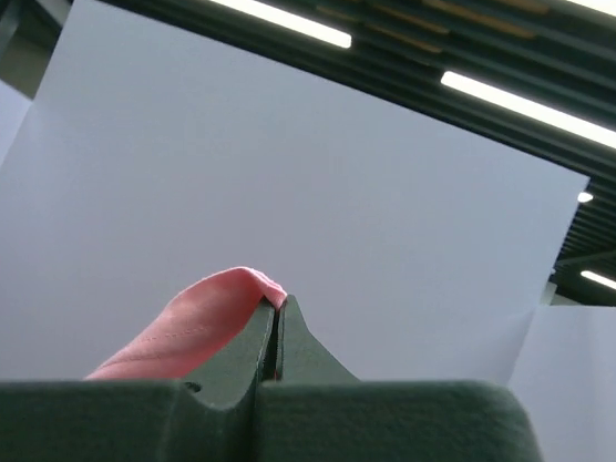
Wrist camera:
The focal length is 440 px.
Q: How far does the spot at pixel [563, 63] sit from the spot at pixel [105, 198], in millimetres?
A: About 2089 mm.
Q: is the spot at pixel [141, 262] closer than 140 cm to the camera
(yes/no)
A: Yes.
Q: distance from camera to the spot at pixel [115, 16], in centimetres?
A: About 91.0 cm.
